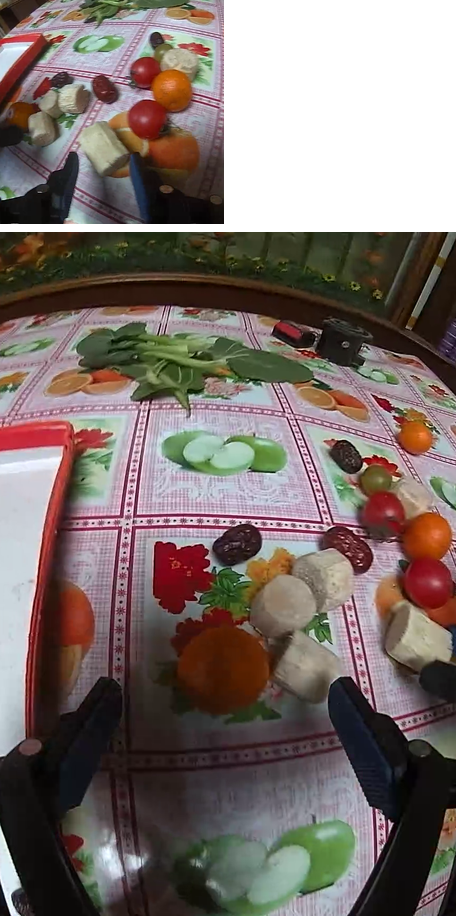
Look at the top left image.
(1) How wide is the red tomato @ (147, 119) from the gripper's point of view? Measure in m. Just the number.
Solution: 0.030
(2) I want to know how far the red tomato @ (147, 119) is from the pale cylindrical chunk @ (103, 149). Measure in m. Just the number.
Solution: 0.039
